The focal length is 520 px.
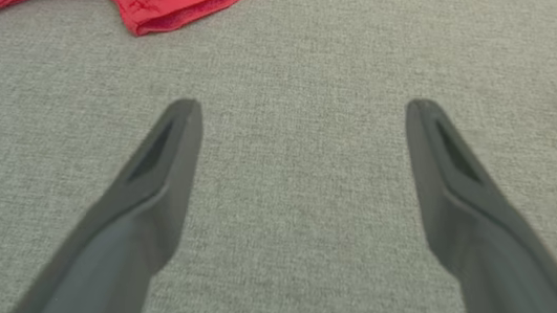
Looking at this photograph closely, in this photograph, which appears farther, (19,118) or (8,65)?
(8,65)

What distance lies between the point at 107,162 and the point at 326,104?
0.102m

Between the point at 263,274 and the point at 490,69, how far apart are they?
6.58 inches

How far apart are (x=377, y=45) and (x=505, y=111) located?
0.074m

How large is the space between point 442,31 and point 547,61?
0.059m

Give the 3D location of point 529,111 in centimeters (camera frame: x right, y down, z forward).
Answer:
(12.4, -2.2, 25.1)

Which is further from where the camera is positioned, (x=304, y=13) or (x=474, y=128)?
(x=304, y=13)

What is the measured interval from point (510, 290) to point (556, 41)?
0.902 feet

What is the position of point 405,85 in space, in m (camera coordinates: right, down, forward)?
(0.064, -0.036, 0.256)

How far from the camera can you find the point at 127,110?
9.21 inches

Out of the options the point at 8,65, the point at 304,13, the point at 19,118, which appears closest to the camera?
the point at 19,118

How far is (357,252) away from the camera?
0.661ft

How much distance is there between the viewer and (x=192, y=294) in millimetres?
190

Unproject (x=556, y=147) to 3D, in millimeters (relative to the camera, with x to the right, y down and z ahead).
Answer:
(130, -4, 238)

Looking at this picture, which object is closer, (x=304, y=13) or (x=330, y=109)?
(x=330, y=109)

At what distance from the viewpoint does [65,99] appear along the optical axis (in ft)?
0.774

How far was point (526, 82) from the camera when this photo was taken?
265mm

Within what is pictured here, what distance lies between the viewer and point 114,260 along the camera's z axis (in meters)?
0.073

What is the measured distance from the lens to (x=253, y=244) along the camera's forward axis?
0.201 metres

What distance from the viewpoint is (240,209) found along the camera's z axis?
0.208 meters

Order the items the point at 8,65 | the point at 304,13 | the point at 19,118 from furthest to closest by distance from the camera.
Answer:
1. the point at 304,13
2. the point at 8,65
3. the point at 19,118

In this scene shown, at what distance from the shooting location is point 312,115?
0.784 feet

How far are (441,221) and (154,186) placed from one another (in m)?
0.046
